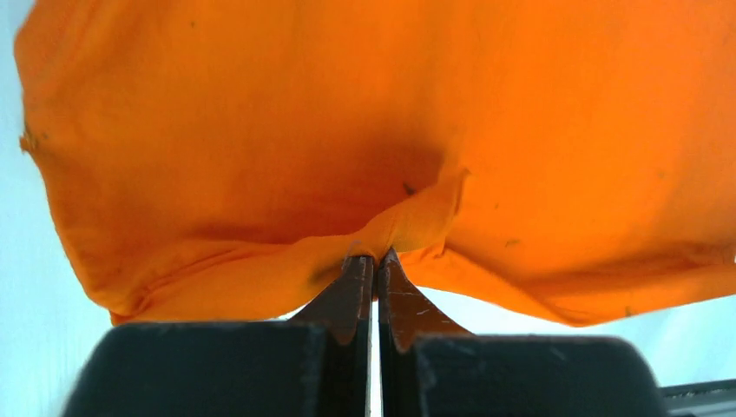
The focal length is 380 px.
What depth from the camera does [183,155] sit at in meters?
0.216

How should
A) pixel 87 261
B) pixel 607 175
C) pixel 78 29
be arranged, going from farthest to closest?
pixel 607 175 → pixel 87 261 → pixel 78 29

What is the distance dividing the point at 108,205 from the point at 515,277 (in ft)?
0.989

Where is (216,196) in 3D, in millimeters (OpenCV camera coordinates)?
(-97, -7, 230)

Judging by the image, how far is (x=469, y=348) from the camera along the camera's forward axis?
3.3 centimetres

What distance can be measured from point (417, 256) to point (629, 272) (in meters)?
0.232

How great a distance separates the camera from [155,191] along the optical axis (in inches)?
8.61

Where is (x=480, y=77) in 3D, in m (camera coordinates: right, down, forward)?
(0.072, -0.088, 0.252)

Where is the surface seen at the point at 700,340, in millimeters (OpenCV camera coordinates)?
(392, 159, 446)

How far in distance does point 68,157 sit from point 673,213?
47.6 centimetres

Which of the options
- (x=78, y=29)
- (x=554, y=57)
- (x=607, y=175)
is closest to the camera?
(x=78, y=29)

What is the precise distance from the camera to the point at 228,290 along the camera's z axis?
0.208 m

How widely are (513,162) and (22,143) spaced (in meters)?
0.299

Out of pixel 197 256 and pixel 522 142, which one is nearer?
pixel 197 256

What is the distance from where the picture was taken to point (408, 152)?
25.6 centimetres

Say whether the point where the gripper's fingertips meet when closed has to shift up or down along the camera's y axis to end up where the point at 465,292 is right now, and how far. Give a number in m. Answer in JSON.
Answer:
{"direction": "down", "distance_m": 0.049}

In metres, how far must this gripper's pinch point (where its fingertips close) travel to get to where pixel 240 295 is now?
0.097

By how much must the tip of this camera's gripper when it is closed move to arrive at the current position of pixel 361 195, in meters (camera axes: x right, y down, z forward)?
(-0.009, -0.028, 0.108)

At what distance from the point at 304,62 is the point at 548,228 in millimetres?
234

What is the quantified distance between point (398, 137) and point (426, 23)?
0.236 ft

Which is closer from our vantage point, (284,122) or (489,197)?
(284,122)

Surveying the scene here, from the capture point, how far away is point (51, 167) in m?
0.195

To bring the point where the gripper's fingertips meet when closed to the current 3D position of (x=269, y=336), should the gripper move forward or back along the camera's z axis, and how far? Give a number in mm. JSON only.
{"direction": "back", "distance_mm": 116}

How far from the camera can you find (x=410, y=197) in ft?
0.865

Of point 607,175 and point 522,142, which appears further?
point 607,175

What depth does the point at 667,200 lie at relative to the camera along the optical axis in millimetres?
346

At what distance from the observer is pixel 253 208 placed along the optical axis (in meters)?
0.240
